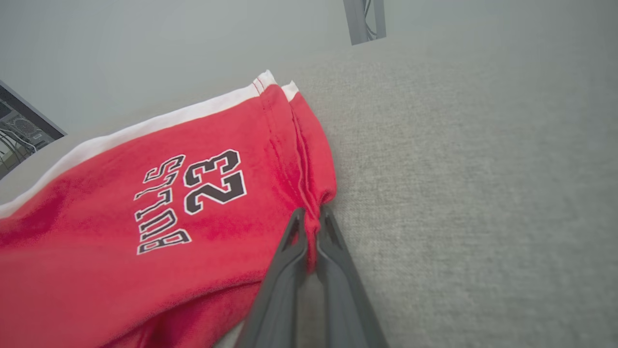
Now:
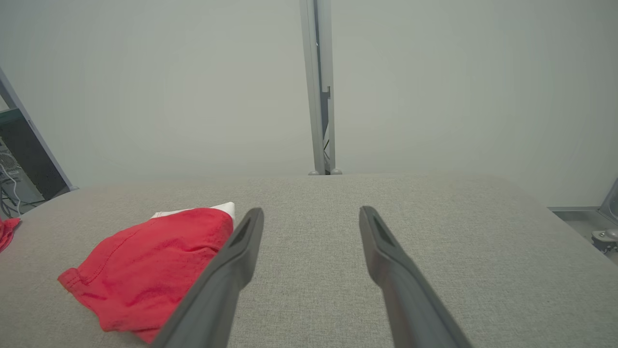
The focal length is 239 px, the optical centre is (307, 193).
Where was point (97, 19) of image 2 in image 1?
out of view
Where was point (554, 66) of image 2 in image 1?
out of view
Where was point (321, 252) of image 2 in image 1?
[412, 269]
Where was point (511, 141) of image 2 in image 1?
out of view
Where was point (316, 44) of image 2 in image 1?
out of view
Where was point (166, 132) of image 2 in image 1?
[132, 40]
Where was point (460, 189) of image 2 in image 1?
out of view
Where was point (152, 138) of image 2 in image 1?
[121, 55]
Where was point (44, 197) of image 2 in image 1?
hidden
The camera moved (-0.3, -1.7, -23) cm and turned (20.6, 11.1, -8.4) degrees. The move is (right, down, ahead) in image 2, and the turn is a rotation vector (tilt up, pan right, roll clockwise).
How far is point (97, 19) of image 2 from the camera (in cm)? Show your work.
In image 1: out of view, so can't triangulate
Estimated depth ≈ 62.3 cm
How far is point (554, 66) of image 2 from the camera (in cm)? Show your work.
In image 1: out of view, so can't triangulate
Estimated depth ≈ 58.5 cm
